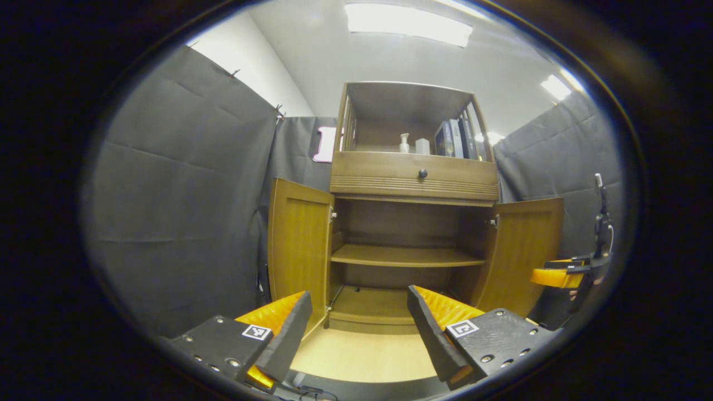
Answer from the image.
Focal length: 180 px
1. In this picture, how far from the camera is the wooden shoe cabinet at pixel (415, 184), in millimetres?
About 276 millimetres from the camera.
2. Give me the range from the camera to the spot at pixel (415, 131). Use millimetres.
Looks like 402 millimetres.
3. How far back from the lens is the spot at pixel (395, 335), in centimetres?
27.3 centimetres, roughly.
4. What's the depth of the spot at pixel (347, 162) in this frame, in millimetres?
Close to 294 millimetres.
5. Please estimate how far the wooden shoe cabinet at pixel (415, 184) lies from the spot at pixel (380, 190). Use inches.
That's roughly 2.3 inches.
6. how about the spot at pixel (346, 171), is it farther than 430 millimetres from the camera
no
